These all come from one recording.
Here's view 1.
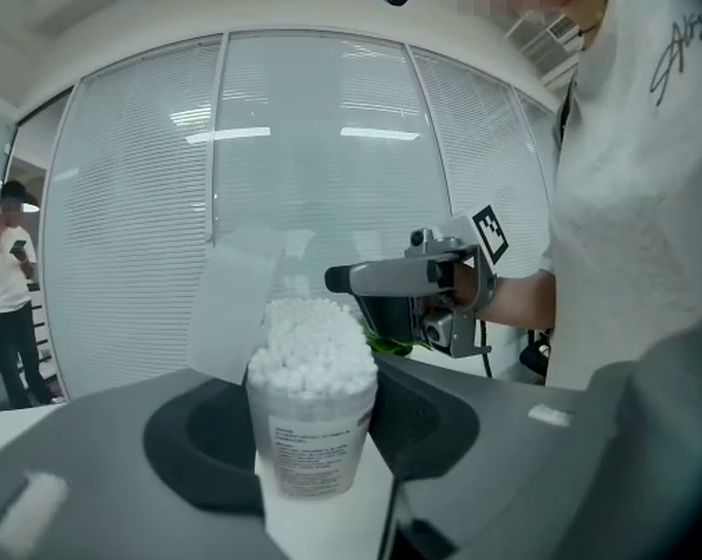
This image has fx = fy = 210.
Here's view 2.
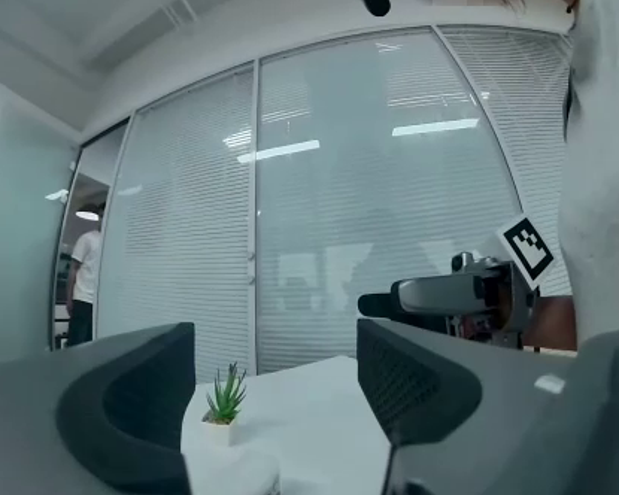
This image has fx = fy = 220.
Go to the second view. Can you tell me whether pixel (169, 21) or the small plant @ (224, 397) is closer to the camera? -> It looks like the small plant @ (224, 397) is nearer.
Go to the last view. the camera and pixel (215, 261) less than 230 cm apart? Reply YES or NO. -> YES
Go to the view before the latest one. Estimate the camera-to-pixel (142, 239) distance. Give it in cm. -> 58.0 cm.
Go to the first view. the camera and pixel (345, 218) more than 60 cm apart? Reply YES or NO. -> YES
